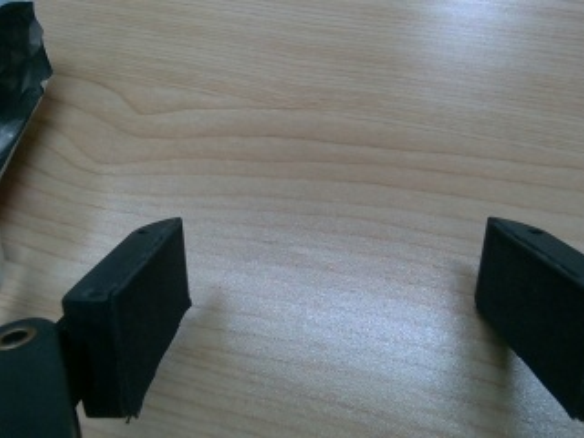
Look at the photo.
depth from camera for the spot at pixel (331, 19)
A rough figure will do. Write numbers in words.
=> seventeen centimetres
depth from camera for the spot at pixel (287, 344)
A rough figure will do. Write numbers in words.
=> ten centimetres
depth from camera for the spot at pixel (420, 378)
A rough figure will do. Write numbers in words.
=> ten centimetres
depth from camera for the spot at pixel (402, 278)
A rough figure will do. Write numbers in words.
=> eleven centimetres
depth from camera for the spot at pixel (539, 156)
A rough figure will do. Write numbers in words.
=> thirteen centimetres
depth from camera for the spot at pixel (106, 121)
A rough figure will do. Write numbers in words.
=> fifteen centimetres
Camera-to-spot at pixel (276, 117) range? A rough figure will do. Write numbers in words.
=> fourteen centimetres
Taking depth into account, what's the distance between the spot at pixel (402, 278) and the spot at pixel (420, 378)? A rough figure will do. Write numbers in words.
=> three centimetres
